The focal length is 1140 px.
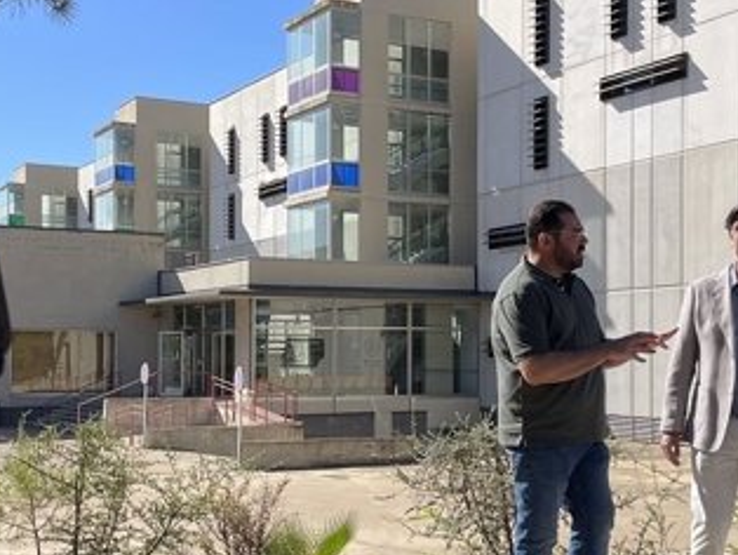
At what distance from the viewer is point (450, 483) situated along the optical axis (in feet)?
24.4

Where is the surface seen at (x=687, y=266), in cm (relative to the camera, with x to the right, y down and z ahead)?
(706, -22, 2529)

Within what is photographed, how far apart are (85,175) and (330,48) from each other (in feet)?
93.9

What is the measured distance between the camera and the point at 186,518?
648cm

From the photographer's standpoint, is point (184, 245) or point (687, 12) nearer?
point (687, 12)

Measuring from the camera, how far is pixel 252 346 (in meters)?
32.7

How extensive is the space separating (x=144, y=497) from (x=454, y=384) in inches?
1108

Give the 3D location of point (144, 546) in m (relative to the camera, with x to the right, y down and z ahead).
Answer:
(-1.26, 1.51, 6.29)

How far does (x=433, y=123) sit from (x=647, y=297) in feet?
40.8

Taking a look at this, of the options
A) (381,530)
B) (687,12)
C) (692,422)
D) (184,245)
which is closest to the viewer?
(692,422)

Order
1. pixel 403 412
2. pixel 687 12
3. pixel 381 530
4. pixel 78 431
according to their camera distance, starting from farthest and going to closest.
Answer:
pixel 403 412 > pixel 687 12 > pixel 381 530 > pixel 78 431

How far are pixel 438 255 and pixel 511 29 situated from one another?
26.2ft

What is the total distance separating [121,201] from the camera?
52519mm

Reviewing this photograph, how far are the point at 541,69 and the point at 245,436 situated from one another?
13.0 m

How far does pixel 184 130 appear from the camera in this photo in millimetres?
52462

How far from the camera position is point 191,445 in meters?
23.9

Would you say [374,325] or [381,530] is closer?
[381,530]

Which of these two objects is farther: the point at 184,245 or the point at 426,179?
the point at 184,245

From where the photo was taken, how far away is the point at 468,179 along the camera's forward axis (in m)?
37.2

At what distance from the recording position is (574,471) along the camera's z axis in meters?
4.68

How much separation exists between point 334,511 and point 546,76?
1811 cm

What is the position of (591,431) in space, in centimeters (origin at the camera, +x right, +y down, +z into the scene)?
(91, 63, 461)

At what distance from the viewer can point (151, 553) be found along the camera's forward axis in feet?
20.6
